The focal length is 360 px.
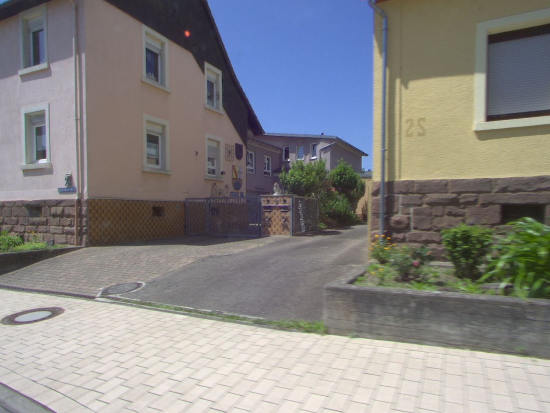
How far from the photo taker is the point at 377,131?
22.1ft

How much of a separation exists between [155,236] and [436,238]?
30.6 feet

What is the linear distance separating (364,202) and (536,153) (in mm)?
16603

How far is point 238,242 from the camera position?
10.8 meters

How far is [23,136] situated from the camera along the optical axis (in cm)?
1164

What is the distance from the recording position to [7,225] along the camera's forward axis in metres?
11.9

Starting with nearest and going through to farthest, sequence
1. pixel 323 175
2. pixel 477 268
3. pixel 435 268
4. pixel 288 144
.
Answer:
pixel 477 268
pixel 435 268
pixel 323 175
pixel 288 144

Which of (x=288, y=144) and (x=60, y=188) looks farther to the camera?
(x=288, y=144)

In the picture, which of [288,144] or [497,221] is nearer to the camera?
[497,221]

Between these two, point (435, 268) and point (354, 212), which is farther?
point (354, 212)

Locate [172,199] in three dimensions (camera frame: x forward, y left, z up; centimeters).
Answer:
(1334, 377, 25)

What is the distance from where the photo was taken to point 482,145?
6.03 metres

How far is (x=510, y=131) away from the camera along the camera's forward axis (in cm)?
585

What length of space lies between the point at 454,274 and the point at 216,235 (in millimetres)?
9559

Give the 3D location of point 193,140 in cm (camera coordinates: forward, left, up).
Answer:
(1449, 322, 250)

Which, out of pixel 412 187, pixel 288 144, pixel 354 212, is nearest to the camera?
pixel 412 187

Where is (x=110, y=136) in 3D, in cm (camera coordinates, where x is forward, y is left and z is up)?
(1101, 496, 201)

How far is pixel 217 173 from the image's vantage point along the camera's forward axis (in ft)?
53.2

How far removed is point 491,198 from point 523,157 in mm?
754

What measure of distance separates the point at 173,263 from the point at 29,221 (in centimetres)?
660

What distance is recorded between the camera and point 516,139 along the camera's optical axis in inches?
230

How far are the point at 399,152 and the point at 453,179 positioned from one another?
994 millimetres

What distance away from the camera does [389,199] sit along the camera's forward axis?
663 cm
